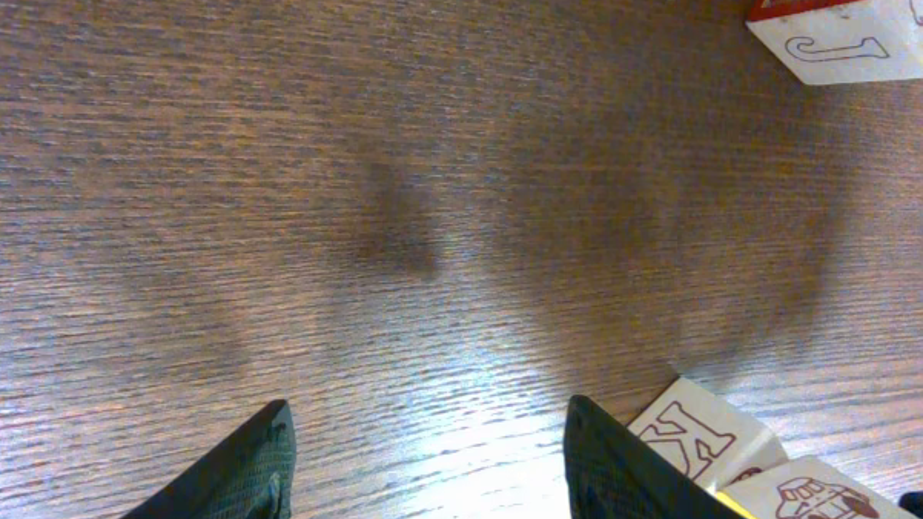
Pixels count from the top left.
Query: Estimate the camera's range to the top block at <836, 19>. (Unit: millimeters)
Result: Depth: 109 millimeters.
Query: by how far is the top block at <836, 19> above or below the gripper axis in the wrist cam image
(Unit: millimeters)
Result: It's 70 millimeters up.
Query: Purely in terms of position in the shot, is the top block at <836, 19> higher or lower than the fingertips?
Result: In the shot, the top block at <836, 19> appears higher than the fingertips.
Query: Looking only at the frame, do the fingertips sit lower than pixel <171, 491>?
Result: No.
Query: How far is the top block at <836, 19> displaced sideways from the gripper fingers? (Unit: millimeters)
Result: 90 millimeters right to line up with the top block at <836, 19>.
